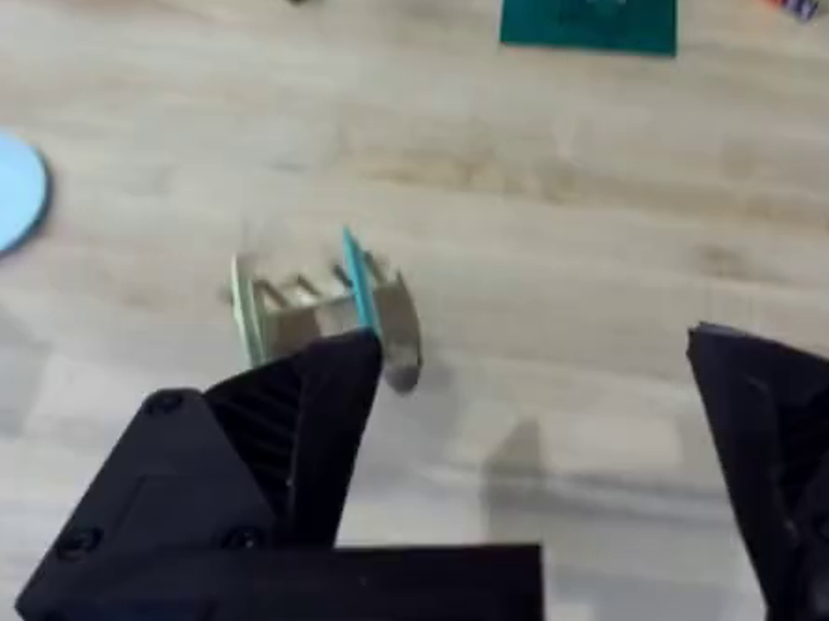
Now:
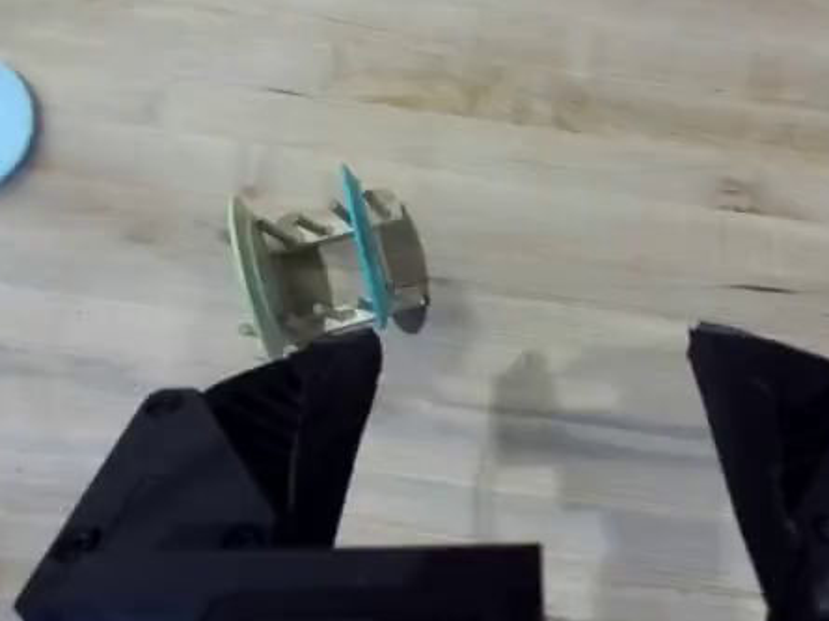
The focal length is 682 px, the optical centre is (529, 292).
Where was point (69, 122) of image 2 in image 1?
[81, 194]
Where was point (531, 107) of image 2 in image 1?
[522, 183]
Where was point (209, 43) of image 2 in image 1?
[221, 124]
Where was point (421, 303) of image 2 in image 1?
[415, 364]
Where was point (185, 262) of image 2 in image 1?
[182, 326]
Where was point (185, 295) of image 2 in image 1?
[180, 359]
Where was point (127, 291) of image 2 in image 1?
[122, 355]
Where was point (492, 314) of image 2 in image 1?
[485, 376]
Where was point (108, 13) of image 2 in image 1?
[128, 98]
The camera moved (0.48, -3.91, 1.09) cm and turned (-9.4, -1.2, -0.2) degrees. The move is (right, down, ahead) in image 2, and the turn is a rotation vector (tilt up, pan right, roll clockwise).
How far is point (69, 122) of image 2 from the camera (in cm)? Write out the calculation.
In image 1: (81, 194)
Lens distortion: small
Corrected for the turn = (81, 194) rotated by (9.4, 1.2, 0.2) degrees = (85, 77)
Shift in y = 77 - 122 = -45 px
Pixels from centre = 77 - 292 = -215 px
Depth = (focal length * move down - pixels from centre * move ahead) / shift = (682 * (-3.91) - (-215) * 1.09) / (-45) = (-2666.62 - (-234.35)) / (-45) = -2432.27 / (-45) = 54.1 cm
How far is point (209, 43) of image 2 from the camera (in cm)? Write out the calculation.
In image 1: (221, 124)
Lens distortion: small
Corrected for the turn = (221, 124) rotated by (9.4, 1.2, 0.2) degrees = (222, 0)
Shift in y = 0 - 43 = -43 px
Pixels from centre = 0 - 292 = -292 px
Depth = (focal length * move down - pixels from centre * move ahead) / shift = (682 * (-3.91) - (-292) * 1.09) / (-43) = (-2666.62 - (-318.28)) / (-43) = -2348.34 / (-43) = 54.6 cm
